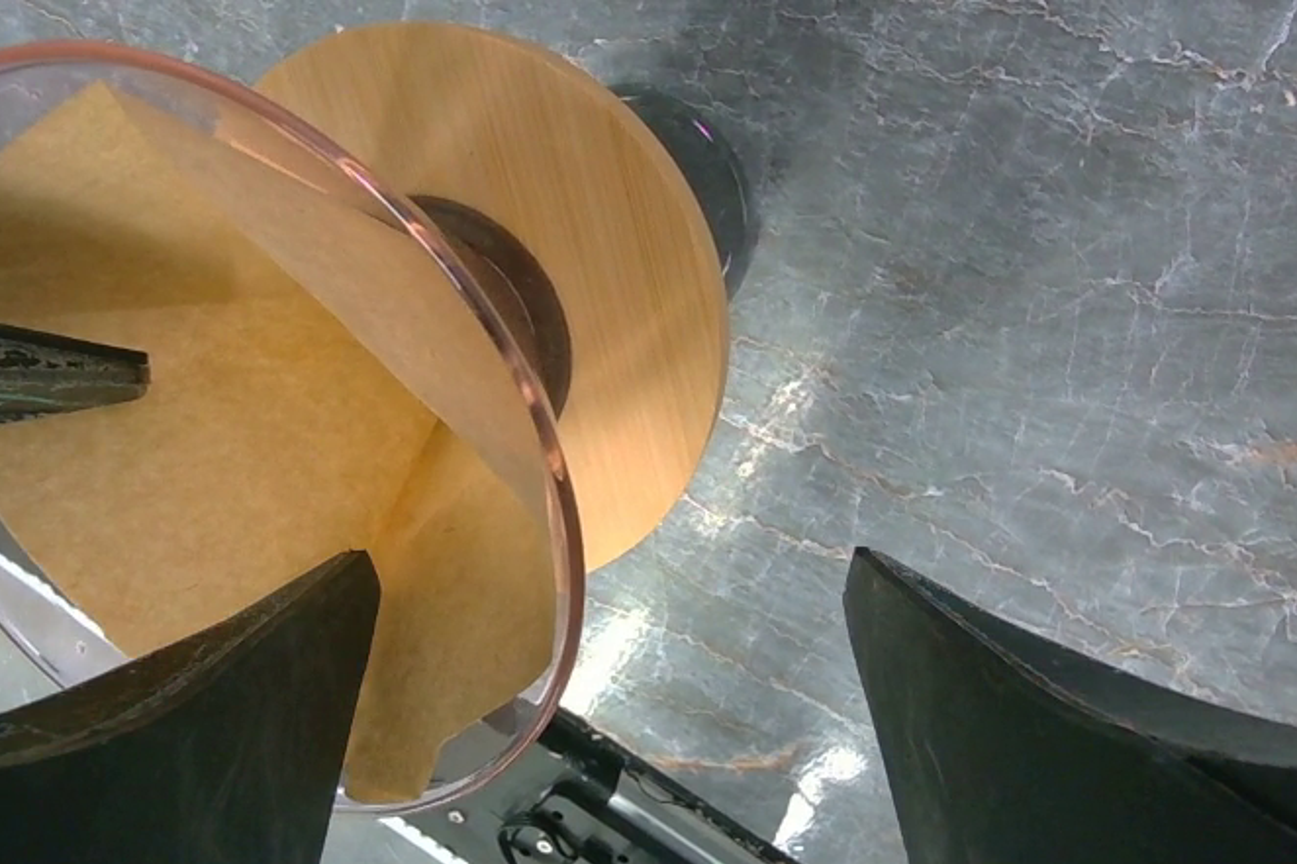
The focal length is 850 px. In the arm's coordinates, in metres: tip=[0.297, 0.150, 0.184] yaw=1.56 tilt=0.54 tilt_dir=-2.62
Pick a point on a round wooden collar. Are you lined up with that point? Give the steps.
Round wooden collar: at (480, 126)
Where the gripper would land: (608, 571)
Offset right in the image ≈ -0.033 m
Offset up in the image ≈ 0.072 m
Image right, in the arm's axes = (cos(yaw), sin(yaw)) = (cos(1.56), sin(1.56)) = (0.011, 1.000)
Image up, in the arm's axes = (-sin(yaw), cos(yaw)) = (-1.000, 0.011)
Move = offset right × image right + offset up × image up = -0.033 × (0.011, 1.000) + 0.072 × (-1.000, 0.011) = (-0.072, -0.032) m
Goal = tip + move = (0.297, 0.150) + (-0.072, -0.032) = (0.225, 0.118) m
Length of the move = √((-0.072)² + (-0.032)²) = 0.079 m
Lined up (within 0.02 m)? 0.079 ≥ 0.02, so no
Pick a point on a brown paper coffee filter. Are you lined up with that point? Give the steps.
Brown paper coffee filter: at (175, 498)
Where the gripper would land: (608, 571)
Offset right in the image ≈ -0.069 m
Offset up in the image ≈ 0.016 m
Image right, in the arm's axes = (cos(yaw), sin(yaw)) = (cos(1.56), sin(1.56)) = (0.011, 1.000)
Image up, in the arm's axes = (-sin(yaw), cos(yaw)) = (-1.000, 0.011)
Move = offset right × image right + offset up × image up = -0.069 × (0.011, 1.000) + 0.016 × (-1.000, 0.011) = (-0.017, -0.069) m
Goal = tip + move = (0.297, 0.150) + (-0.017, -0.069) = (0.280, 0.081) m
Length of the move = √((-0.017)² + (-0.069)²) = 0.071 m
Lined up (within 0.02 m)? 0.071 ≥ 0.02, so no
